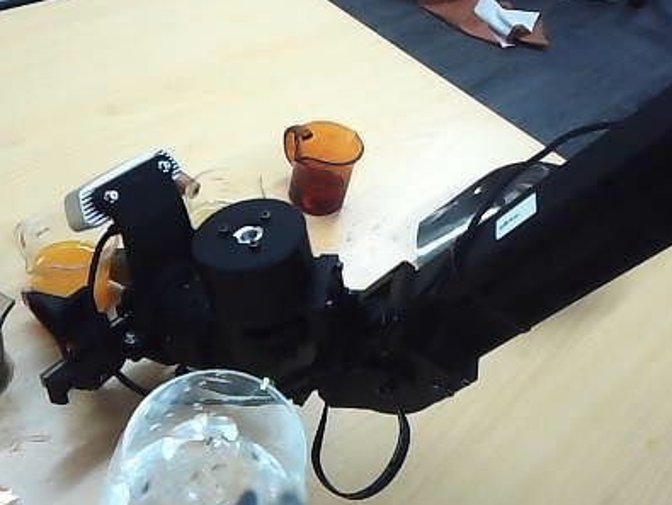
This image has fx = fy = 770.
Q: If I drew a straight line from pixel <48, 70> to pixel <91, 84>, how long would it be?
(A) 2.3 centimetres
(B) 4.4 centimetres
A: B
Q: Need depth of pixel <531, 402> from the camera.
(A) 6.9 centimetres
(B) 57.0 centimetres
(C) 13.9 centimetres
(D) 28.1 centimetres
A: B
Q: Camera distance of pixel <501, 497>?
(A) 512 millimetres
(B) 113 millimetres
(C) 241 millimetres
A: A
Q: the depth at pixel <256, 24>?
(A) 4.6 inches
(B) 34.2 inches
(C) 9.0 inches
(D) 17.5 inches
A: B
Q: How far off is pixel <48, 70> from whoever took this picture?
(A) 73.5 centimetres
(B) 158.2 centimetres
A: A
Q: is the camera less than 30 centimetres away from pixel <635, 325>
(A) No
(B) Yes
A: A
